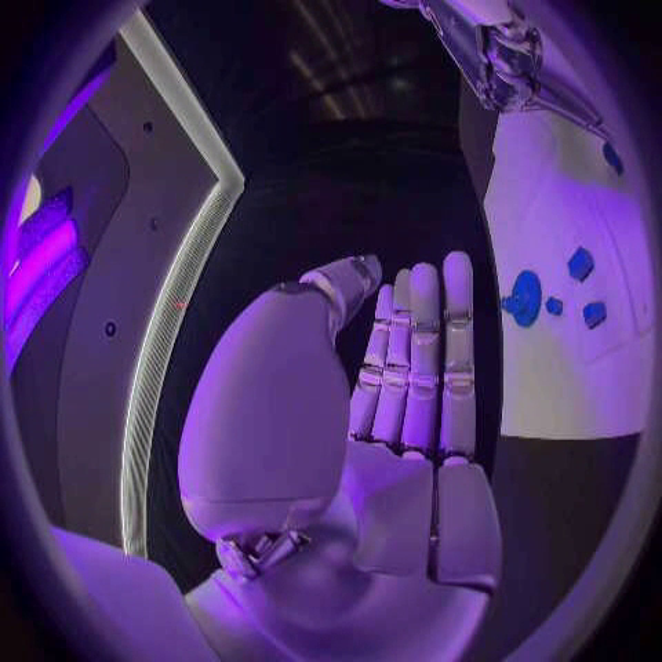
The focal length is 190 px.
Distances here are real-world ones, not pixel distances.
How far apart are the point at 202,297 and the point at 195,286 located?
0.613 ft

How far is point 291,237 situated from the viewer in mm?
1033

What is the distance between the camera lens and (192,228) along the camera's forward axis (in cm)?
125.5

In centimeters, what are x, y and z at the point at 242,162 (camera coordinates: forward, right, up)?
(150.4, -92.0, 139.3)

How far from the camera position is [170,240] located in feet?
3.69

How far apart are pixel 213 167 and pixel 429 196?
1.88 metres

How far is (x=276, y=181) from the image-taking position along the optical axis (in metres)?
1.29

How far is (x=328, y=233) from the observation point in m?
0.94

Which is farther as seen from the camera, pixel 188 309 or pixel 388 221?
pixel 188 309

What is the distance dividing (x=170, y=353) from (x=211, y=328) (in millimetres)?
478

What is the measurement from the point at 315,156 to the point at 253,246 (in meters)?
0.74

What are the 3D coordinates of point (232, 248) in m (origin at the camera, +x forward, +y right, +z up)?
(1.233, -0.737, 0.490)

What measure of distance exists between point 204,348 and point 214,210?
105.4 cm

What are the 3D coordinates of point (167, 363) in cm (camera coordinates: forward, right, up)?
(109.5, -124.9, -19.8)

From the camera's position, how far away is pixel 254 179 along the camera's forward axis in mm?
1456

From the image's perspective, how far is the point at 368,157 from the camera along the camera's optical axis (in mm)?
1009

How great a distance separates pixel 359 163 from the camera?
1.02 metres

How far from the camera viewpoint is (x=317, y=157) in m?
1.19

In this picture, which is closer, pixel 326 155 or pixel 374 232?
pixel 374 232

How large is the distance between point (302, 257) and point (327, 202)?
1.072 ft
